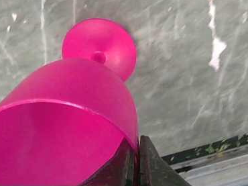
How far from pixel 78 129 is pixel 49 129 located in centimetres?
2.1

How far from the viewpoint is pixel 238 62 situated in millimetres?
300

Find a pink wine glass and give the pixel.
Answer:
(61,118)

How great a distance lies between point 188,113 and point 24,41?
200mm

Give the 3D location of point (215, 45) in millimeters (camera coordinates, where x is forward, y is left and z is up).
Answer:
(288, -102, 53)

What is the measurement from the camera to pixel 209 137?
13.42 inches

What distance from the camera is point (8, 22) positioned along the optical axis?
259 mm

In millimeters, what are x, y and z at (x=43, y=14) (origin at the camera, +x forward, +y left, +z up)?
(259, 77, 75)

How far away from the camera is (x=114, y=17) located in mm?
266

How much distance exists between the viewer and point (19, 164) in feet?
0.498

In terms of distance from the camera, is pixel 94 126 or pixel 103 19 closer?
pixel 94 126

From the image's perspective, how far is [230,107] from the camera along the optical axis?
325 millimetres

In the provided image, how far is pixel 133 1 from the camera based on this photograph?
26.1cm

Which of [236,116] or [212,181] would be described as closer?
[236,116]

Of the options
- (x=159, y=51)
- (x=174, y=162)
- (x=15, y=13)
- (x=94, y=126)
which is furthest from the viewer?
(x=174, y=162)

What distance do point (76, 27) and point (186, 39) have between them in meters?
0.116

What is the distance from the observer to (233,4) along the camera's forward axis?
27.1 centimetres

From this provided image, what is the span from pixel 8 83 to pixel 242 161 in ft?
1.058
